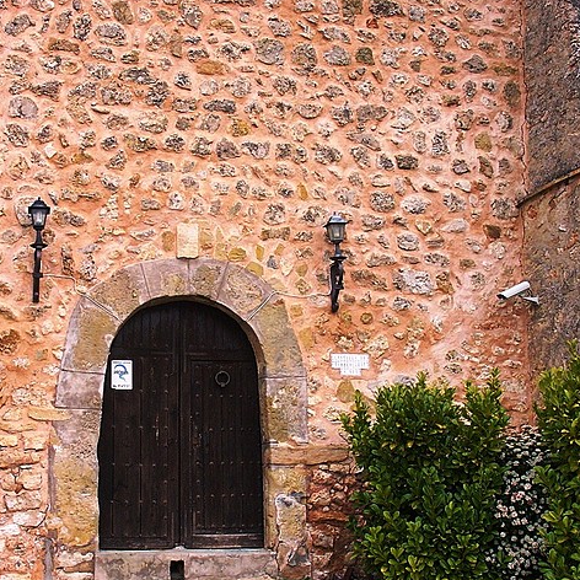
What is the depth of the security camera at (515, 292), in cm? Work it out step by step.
Edge pixels: (496, 295), (539, 299)
True size: about 30.1 cm
Apparent size = sqrt((539 - 496)^2 + (299 - 295)^2) = 43 px
Focal length: about 840 px
Depth = focal length * true size / apparent size = 840 * 30.1 / 43 = 588.0 cm
